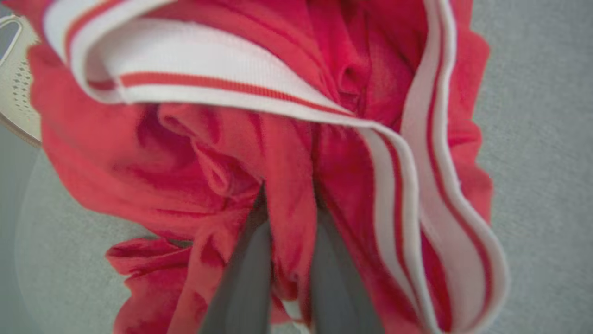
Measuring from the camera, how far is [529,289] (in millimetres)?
115

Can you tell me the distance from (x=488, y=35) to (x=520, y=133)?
0.06 m

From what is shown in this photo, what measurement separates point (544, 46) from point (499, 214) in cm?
9.9

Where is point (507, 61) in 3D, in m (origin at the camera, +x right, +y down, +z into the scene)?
(0.119, -0.055, 0.121)

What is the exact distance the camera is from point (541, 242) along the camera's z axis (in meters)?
0.11

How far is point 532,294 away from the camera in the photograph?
115 millimetres

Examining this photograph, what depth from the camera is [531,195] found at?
0.12 meters

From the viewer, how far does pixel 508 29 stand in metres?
0.12

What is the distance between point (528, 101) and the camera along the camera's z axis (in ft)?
0.39

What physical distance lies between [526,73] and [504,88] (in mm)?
15

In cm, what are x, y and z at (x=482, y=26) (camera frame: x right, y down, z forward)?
(10.7, -7.7, 12.4)

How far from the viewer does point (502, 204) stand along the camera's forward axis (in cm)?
11.8

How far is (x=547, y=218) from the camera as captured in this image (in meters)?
0.11

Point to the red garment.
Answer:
(185,152)

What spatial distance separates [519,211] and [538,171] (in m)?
0.02
